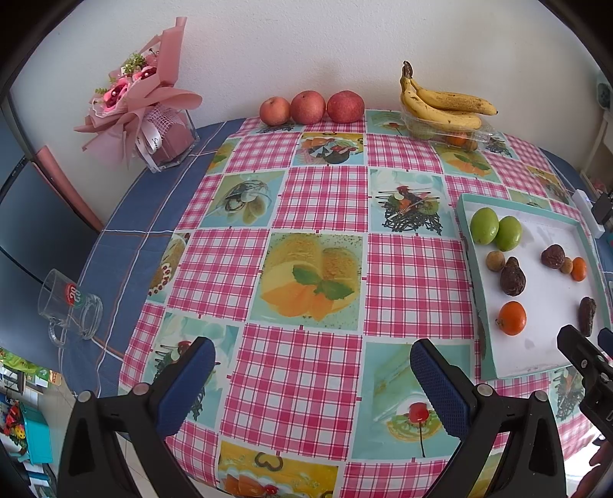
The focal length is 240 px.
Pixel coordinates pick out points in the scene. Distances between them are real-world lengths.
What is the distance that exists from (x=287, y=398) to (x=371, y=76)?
58.4cm

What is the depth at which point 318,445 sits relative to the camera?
0.17 meters

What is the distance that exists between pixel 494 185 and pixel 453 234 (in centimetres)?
15.2

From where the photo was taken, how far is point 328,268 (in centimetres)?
25.5

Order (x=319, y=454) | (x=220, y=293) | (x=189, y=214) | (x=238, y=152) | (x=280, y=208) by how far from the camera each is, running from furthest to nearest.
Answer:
(x=238, y=152), (x=189, y=214), (x=280, y=208), (x=220, y=293), (x=319, y=454)

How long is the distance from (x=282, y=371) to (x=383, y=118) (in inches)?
19.67

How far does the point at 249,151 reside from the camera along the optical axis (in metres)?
0.38

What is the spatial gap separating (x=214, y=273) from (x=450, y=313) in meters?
0.27

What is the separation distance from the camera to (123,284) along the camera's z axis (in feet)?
0.95

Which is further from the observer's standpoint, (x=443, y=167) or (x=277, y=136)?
(x=277, y=136)

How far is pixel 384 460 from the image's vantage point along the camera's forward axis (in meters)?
0.15

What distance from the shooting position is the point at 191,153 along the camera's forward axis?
1.470ft

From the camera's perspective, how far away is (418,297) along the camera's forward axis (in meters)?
0.22

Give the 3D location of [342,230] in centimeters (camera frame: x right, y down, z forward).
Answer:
(3.8, -4.7, 27.7)

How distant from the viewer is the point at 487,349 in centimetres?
16.4

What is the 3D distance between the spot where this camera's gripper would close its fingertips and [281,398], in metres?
0.11

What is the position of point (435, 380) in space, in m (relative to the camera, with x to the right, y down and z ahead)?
(0.049, 0.044, 0.076)

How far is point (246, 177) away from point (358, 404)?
34.9cm

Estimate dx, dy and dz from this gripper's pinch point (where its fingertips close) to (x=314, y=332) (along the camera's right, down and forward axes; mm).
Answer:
(4, 26, 92)

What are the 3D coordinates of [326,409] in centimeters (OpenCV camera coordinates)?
(1.4, 12.4, 18.3)

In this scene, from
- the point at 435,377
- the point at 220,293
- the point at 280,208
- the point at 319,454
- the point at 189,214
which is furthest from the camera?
the point at 189,214

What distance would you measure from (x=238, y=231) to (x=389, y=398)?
26.4 cm

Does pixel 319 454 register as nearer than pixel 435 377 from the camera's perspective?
No

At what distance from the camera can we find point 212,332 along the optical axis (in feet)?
0.77

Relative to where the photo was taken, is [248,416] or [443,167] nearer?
[248,416]

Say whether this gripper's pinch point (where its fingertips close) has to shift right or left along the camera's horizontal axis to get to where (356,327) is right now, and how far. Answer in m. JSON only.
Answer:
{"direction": "right", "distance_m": 0.045}

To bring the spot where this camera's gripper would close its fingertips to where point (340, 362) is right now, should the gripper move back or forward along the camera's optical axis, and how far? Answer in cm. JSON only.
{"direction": "forward", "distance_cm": 7.4}
